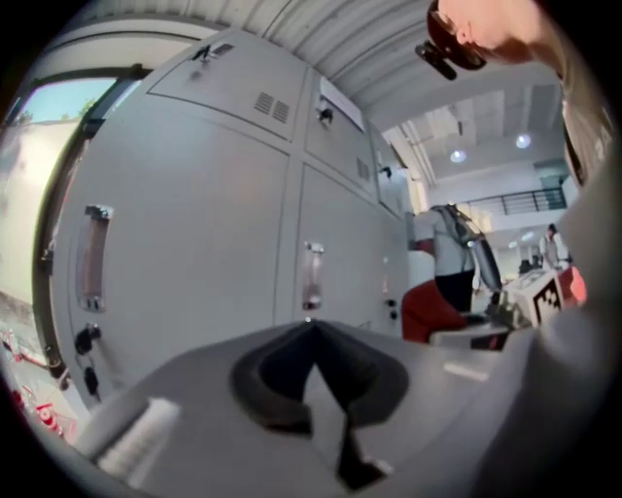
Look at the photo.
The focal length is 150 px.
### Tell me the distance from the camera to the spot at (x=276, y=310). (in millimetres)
191

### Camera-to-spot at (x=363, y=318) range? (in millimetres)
330

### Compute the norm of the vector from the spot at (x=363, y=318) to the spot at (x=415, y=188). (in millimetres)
6977

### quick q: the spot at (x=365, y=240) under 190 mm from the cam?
nope

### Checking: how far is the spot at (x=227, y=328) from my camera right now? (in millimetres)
148

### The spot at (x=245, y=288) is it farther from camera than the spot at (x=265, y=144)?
nope

